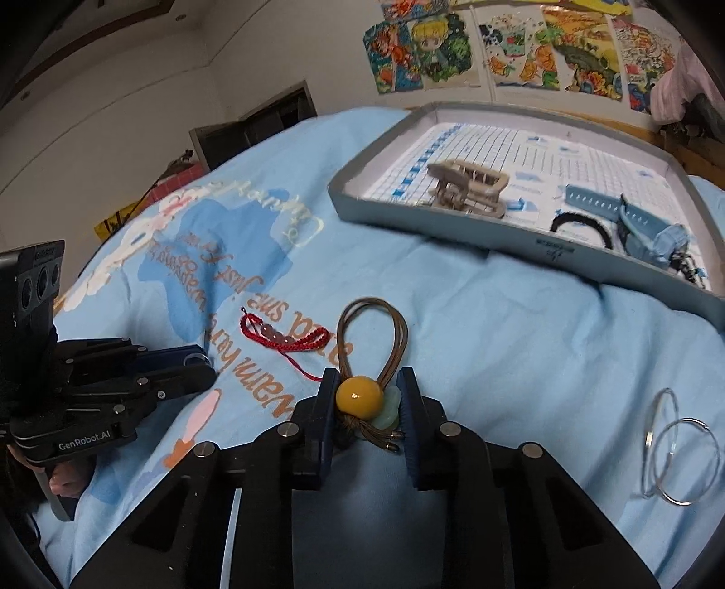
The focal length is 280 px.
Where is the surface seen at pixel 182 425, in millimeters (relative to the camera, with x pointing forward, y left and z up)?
(111, 93, -61)

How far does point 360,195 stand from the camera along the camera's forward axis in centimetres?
25.3

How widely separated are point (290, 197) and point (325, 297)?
160mm

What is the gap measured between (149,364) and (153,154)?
7.651 feet

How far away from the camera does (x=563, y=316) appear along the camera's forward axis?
116 millimetres

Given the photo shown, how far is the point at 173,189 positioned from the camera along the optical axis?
155.0 cm

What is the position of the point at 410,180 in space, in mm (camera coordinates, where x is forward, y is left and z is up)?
(245, -44, 120)

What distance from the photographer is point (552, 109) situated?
0.639m

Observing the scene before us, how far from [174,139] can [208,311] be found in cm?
236.7

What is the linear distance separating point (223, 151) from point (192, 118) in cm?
75.5

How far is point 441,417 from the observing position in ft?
0.273

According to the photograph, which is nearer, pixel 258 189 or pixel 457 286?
pixel 457 286

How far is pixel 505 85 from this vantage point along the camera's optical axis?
0.691 metres

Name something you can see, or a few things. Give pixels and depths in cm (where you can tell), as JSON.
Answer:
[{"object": "grey tray", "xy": [453, 231], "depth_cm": 17.2}, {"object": "black hair band", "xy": [582, 219]}, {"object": "blue strap", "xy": [635, 218]}, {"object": "brown hair tie", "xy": [376, 335]}, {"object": "red cord bracelet", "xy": [280, 338]}]

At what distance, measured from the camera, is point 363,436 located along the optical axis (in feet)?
0.310

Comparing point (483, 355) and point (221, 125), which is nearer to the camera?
point (483, 355)

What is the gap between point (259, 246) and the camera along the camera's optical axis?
235 millimetres

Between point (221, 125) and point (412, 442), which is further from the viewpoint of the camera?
point (221, 125)
